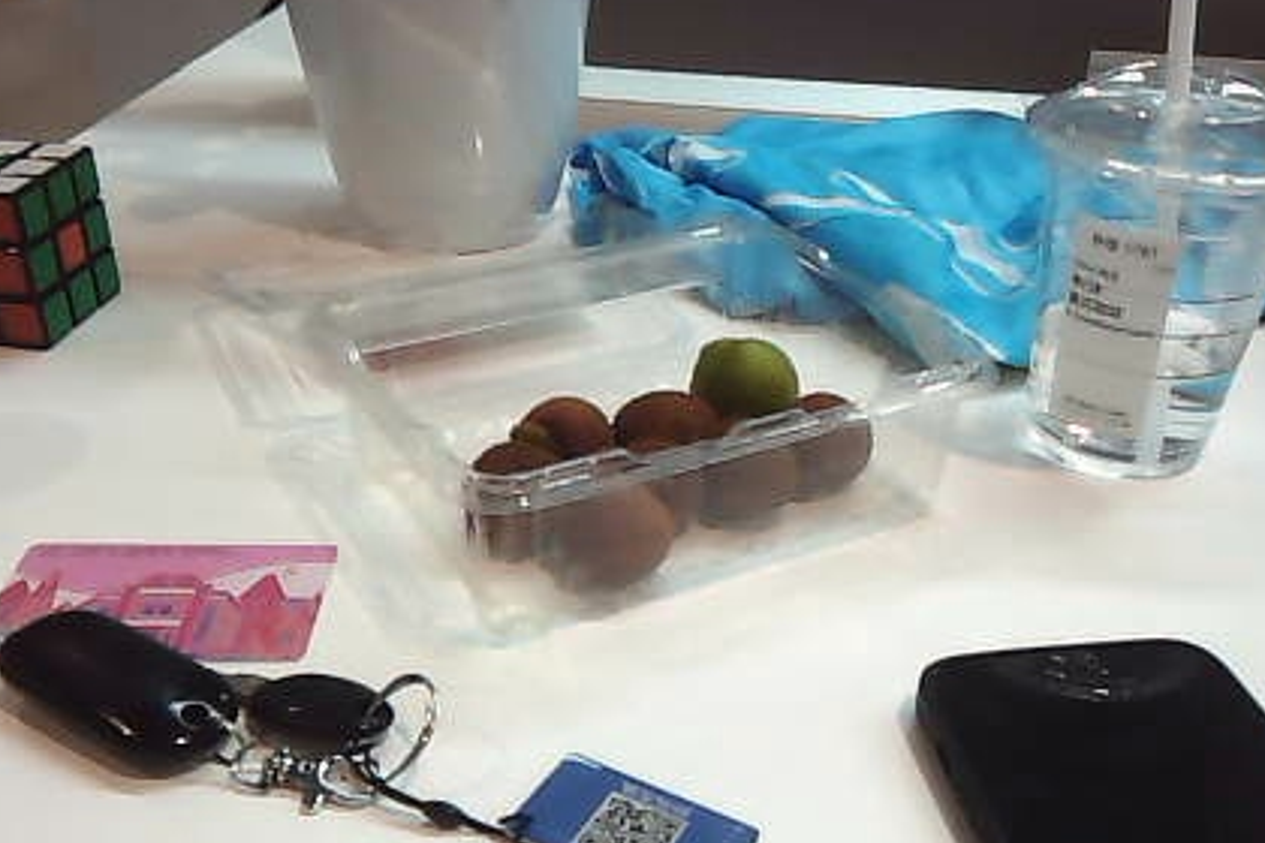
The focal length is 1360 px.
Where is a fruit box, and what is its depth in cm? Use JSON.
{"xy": [423, 368], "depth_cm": 48.9}
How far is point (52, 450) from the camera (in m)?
0.431
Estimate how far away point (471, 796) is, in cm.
31.1
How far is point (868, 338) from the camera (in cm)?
52.1
